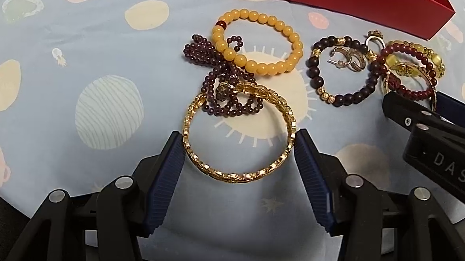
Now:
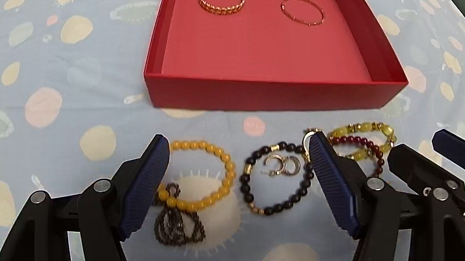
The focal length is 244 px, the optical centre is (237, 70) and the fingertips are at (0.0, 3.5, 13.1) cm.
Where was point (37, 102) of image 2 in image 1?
out of view
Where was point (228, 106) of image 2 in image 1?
out of view
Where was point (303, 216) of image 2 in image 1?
[373, 116]
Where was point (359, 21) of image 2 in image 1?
out of view
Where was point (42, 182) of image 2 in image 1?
[65, 55]
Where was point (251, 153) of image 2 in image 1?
[319, 40]
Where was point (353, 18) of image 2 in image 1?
out of view
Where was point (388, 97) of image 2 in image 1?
[435, 28]
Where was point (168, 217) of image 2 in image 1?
[220, 80]
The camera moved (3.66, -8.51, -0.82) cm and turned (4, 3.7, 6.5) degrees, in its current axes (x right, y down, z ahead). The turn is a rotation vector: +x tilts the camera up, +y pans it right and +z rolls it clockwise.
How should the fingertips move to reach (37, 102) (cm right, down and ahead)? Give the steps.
Same point in image 1: out of view, so can't triangulate
Depth ≈ 18.7 cm
Right of the camera ≈ -20.8 cm
Down from the camera ≈ 3.3 cm
From the fingertips = (right, down, depth) − fingertips = (-20.8, 3.3, 18.7) − (0.0, 3.5, 13.1) = (-20.8, -0.2, 5.6) cm
Would closing now pinch that exact spot? no
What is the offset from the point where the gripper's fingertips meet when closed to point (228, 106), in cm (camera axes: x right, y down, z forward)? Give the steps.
Same point in image 1: out of view, so can't triangulate
Depth ≈ 20.8 cm
Right of the camera = (x − centre x) × depth / focal length = (228 − 237) × 20.8 / 244 = -0.8 cm
Down from the camera = (y − centre y) × depth / focal length = (106 − 70) × 20.8 / 244 = 3.1 cm
From the fingertips = (right, down, depth) − fingertips = (-0.8, 3.1, 20.8) − (0.0, 3.5, 13.1) = (-0.8, -0.4, 7.7) cm
Would closing now pinch that exact spot? no
